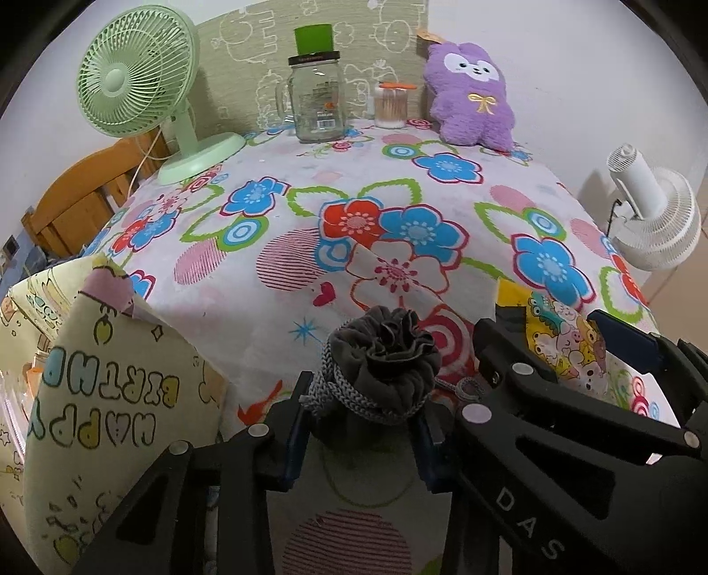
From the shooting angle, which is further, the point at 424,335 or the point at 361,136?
the point at 361,136

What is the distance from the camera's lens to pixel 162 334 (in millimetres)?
81

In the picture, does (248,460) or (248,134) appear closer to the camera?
(248,460)

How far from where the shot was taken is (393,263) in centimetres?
18.1

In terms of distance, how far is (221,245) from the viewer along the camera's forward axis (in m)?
0.208

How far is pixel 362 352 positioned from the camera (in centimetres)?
8.4

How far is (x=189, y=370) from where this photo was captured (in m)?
0.097

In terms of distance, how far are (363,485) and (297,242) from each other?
0.555ft

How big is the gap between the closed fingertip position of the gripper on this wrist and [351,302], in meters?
0.050

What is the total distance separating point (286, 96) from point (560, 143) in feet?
1.927

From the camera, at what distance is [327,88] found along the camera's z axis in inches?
10.68

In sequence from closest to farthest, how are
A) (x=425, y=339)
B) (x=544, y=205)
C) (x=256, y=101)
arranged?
(x=425, y=339) < (x=544, y=205) < (x=256, y=101)

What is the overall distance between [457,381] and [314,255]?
12.6cm

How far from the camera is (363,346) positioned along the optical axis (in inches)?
3.42

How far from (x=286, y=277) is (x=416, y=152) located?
24.7 cm

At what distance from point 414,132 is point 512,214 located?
24.3 cm

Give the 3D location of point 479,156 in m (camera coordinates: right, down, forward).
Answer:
(0.165, -0.206, 0.299)

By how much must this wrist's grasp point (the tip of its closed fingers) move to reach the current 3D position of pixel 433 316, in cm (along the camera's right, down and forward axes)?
(4.5, -3.1, 2.3)

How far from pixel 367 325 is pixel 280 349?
7.4cm

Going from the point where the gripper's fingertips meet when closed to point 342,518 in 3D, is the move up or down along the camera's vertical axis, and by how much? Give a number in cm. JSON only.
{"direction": "down", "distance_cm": 5.7}

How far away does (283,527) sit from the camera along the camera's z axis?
91mm

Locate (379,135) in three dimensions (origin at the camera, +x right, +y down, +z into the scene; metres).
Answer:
(0.033, -0.258, 0.344)

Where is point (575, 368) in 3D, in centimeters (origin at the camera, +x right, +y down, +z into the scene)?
(10.4, 2.8, 9.7)

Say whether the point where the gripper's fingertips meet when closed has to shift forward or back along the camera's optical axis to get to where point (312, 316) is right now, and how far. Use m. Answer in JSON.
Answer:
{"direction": "forward", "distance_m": 0.028}

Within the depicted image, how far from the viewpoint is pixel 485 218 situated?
8.23 inches

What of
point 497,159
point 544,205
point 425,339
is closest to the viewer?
point 425,339

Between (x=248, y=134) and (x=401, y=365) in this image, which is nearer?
(x=401, y=365)
